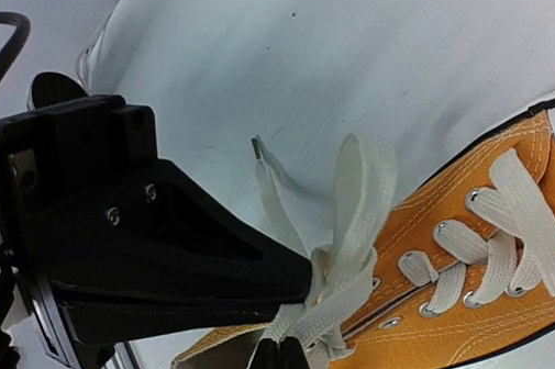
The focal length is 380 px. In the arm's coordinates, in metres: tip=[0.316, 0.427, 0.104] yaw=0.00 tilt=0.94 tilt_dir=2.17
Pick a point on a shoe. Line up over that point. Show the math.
Shoe: at (461, 238)
Spot straight below the gripper: (329, 336)
Offset right in the picture ≈ 0.036 m
Offset up in the picture ≈ 0.030 m
Picture right, in the arm's axes = (cos(yaw), sin(yaw)) = (cos(0.00), sin(0.00)) = (1.000, 0.000)
Picture up, in the arm's axes = (-sin(yaw), cos(yaw)) = (0.000, 1.000)
Move = offset right * picture right + offset up * picture up = 0.036 * (1.000, 0.000) + 0.030 * (0.000, 1.000) = (0.036, 0.030) m
Target = tip + move = (0.316, 0.427) + (0.036, 0.030) = (0.352, 0.457) m
Distance to move = sqrt(0.036^2 + 0.030^2) = 0.047 m
Lined up already (within 0.02 m)? 0.047 >= 0.02, so no
